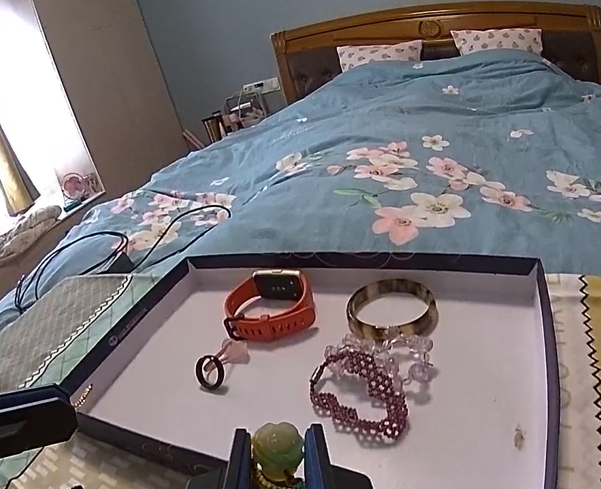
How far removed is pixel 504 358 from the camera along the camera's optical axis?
220mm

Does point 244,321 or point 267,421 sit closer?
point 267,421

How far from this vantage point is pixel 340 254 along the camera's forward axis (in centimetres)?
31.6

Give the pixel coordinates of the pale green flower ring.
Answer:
(275, 444)

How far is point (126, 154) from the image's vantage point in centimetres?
252.2

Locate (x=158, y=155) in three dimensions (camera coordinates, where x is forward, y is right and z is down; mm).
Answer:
(2762, -959, -650)

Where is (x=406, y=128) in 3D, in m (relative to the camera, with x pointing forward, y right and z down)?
(0.947, 0.249, -0.282)

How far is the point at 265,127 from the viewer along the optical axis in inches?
62.80

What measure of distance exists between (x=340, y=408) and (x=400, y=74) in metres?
1.84

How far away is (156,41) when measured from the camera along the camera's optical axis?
2.65m

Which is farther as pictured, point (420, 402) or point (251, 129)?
point (251, 129)

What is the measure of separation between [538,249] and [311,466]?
17.48 inches

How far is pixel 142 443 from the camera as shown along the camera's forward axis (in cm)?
19.4

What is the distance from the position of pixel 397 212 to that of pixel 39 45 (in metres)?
2.50

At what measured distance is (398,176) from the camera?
673 millimetres

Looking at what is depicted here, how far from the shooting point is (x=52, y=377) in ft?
1.01

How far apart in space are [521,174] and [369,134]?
0.34 m

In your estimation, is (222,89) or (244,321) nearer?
(244,321)
